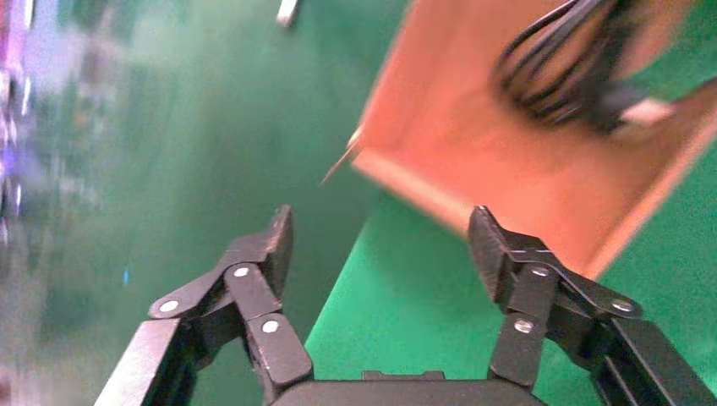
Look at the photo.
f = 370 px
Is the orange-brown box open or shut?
The box is open, with its inside in view.
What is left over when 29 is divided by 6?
The remainder is 5, because 6 times 4 is 24.
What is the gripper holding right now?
The gripper isn't holding anything; its jaws are apart and empty.
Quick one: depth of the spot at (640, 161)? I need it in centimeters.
22.0 cm
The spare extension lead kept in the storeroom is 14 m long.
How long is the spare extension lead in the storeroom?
14 m
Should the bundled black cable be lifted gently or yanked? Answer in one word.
Gently
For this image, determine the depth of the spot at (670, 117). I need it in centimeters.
21.0 cm
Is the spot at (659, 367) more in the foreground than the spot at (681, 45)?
yes
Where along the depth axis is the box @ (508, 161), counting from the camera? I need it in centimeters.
26.3 cm
